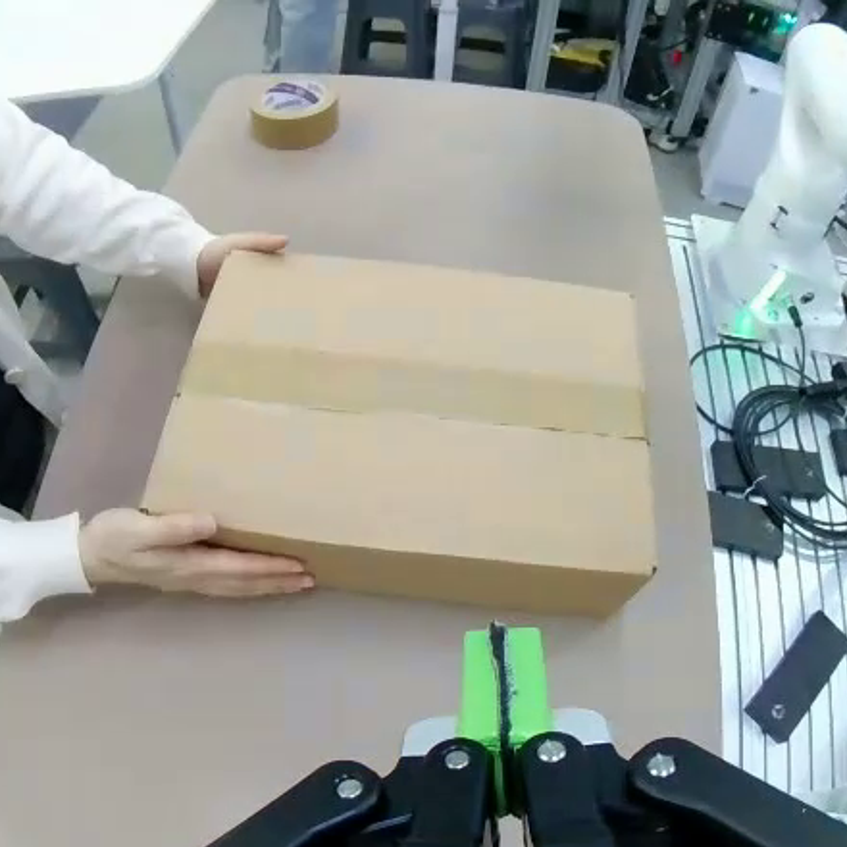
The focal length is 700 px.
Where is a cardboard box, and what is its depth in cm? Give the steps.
Pixel: (420, 432)
Endpoints: (173, 402), (647, 459)
Size in the image = √((647 - 173)² + (459 - 402)²) = 477 px
Actual size ≈ 34.9 cm
Depth = focal length · actual size / size in the image = 700 · 34.9 / 477 = 51.2 cm
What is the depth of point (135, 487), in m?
0.57
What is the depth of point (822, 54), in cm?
60.6
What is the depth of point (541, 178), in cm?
78.3
